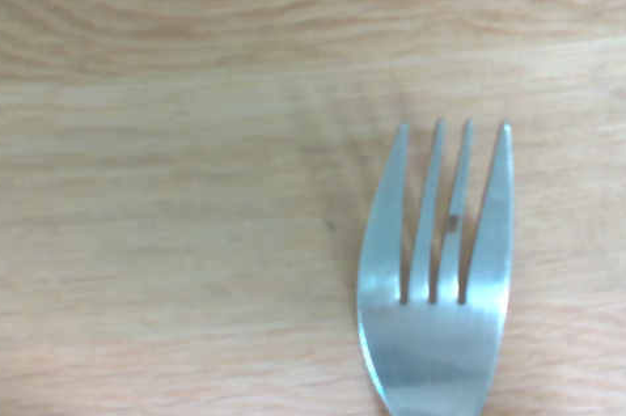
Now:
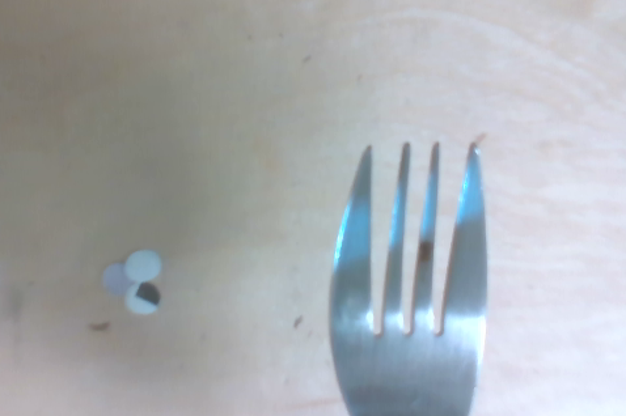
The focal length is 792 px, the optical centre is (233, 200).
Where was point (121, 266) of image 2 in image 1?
out of view
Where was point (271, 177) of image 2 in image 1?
out of view
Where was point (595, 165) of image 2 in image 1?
out of view
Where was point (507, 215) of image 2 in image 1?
out of view
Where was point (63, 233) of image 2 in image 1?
out of view
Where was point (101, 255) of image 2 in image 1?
out of view
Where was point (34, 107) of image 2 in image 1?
out of view
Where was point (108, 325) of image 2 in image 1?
out of view
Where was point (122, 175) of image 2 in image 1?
out of view
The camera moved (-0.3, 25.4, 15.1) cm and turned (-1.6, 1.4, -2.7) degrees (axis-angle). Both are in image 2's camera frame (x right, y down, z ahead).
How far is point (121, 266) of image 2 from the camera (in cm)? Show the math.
In image 1: out of view, so can't triangulate
Estimated depth ≈ 20.6 cm
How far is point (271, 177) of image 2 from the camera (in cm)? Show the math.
In image 1: out of view, so can't triangulate
Estimated depth ≈ 20.8 cm
